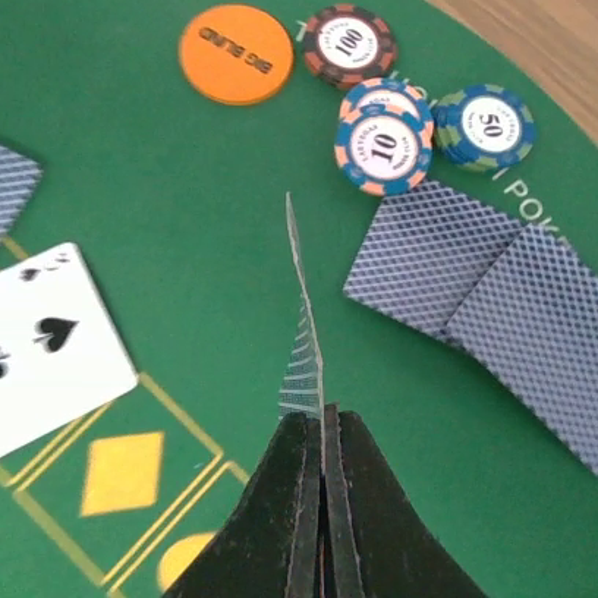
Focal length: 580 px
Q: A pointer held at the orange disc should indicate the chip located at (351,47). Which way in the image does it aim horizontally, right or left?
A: right
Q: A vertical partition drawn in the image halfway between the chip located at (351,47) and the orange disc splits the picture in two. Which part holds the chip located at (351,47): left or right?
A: right
